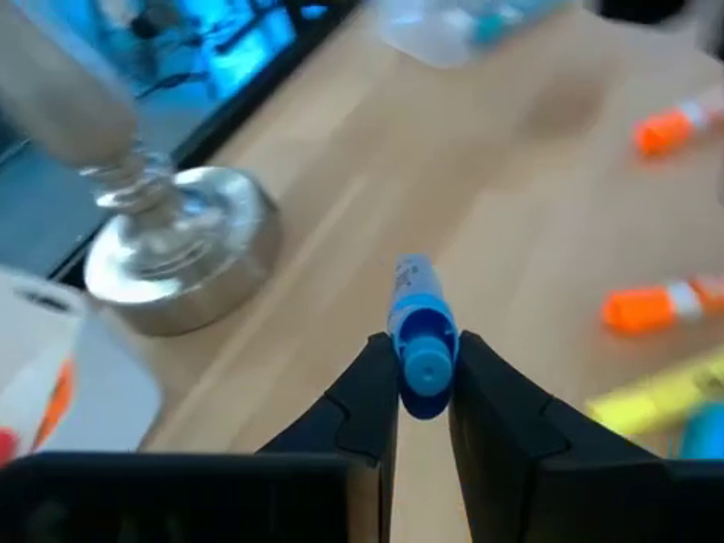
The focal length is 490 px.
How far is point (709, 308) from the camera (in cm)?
22.3
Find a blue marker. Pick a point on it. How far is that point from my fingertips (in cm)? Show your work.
Where the fingertips would meet: pixel (409, 362), depth ≈ 11.0 cm
Blue marker: pixel (421, 335), depth ≈ 9.7 cm
Forward = object depth − fingertip depth = 9.7 − 11.0 = -1.3 cm
Right of the fingertips ≈ 0.1 cm
Down from the fingertips ≈ -0.7 cm
Straight-line distance = √(forward² + right² + down²) = √((-1.3)² + 0.1² + (-0.7)²) = 1.5 cm
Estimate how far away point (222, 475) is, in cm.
3.5
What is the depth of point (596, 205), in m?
0.291
